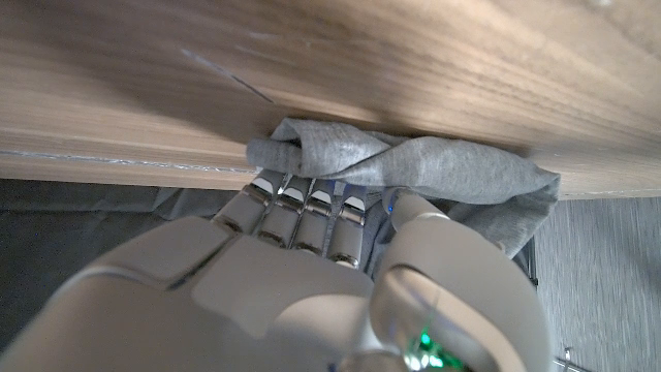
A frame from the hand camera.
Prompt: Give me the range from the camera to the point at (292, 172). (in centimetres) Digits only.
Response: 11.1

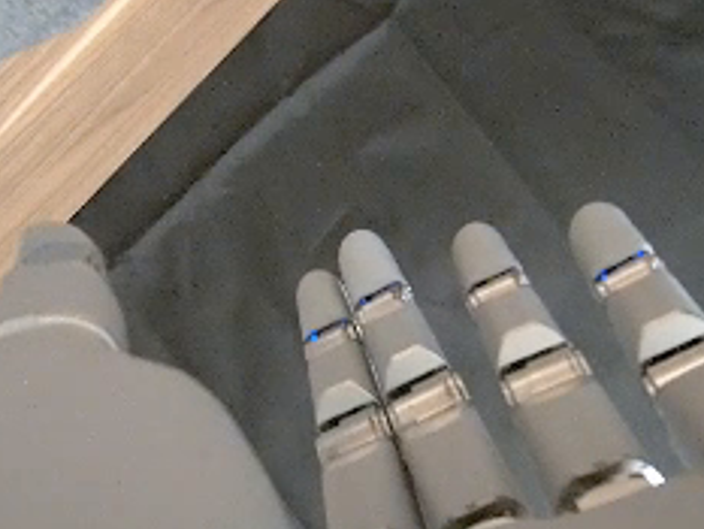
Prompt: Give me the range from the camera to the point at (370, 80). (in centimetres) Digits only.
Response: 55.7

